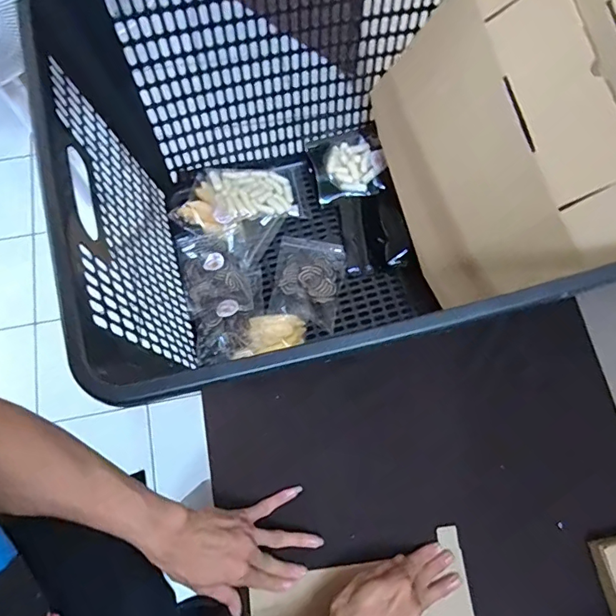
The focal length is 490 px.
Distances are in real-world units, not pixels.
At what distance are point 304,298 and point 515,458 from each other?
344 mm

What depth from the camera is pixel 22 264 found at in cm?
198.5

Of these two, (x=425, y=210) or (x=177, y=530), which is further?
(x=425, y=210)

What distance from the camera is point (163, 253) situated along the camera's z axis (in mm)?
648

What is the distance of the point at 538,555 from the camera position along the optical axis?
603mm

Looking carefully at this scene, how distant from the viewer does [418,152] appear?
61.9 cm

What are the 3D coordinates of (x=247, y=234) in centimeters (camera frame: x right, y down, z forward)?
(-8.8, -10.6, 70.3)

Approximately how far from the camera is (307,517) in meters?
0.599

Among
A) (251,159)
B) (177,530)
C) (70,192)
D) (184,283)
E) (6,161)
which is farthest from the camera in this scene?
(6,161)

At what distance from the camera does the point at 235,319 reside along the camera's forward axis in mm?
634

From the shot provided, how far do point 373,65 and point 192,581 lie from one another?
665 mm

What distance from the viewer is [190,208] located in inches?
27.68

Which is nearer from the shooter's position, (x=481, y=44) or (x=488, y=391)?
(x=481, y=44)

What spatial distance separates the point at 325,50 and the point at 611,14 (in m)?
0.323

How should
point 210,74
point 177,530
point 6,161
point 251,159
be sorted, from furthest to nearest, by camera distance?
point 6,161 > point 251,159 > point 210,74 > point 177,530

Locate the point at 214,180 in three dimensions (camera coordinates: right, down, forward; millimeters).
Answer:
(-136, -186, 711)

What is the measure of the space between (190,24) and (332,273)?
347mm

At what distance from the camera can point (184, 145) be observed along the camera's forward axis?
67.7cm

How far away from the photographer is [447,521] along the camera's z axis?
611mm

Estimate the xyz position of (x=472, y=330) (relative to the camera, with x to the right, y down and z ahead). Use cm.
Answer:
(22.2, 3.0, 65.6)

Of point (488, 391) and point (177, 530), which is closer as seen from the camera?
point (177, 530)

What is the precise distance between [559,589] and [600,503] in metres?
0.120

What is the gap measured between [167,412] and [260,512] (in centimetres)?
91.6
